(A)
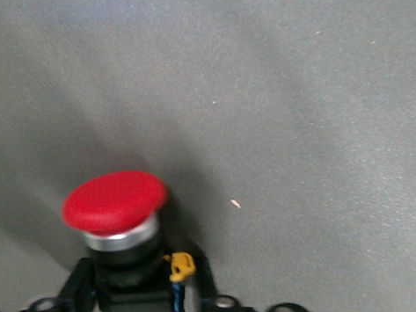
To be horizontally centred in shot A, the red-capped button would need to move right.
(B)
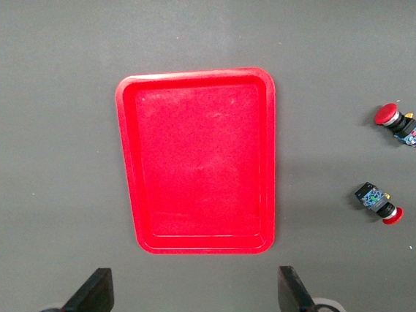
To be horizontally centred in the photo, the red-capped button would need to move left.
